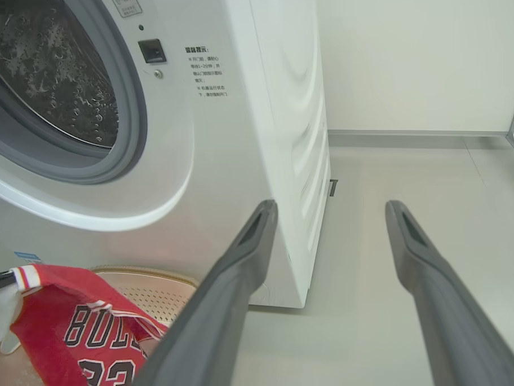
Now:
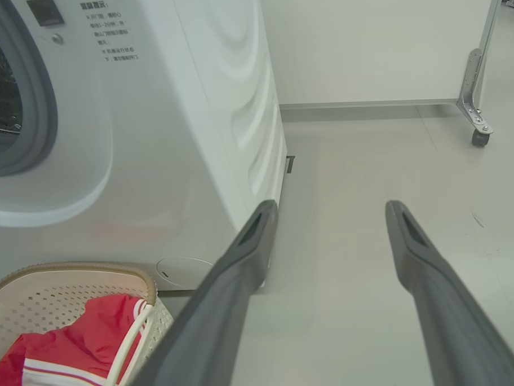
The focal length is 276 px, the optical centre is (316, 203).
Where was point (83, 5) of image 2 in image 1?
[187, 49]
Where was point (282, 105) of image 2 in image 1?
[331, 131]
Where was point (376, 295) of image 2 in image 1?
[416, 329]
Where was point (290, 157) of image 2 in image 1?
[333, 181]
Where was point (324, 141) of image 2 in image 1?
[367, 167]
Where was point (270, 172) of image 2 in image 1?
[317, 195]
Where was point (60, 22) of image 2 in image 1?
[163, 60]
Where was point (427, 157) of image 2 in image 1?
[473, 190]
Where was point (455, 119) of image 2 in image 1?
[504, 153]
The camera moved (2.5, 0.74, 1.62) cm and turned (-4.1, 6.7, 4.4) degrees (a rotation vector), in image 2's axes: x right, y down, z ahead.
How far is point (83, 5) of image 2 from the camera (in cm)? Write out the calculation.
In image 1: (187, 49)
Lens distortion: too large to triangulate
Depth by eye ~ 20.1 cm
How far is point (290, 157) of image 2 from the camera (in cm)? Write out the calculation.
In image 1: (333, 181)
Lens distortion: small
Corrected for the turn = (333, 181) rotated by (4.1, -6.7, -4.4) degrees = (298, 161)
Disparity in x = 298 - 290 = 8 px, too small to triangulate
Depth by eye ~ 82.7 cm
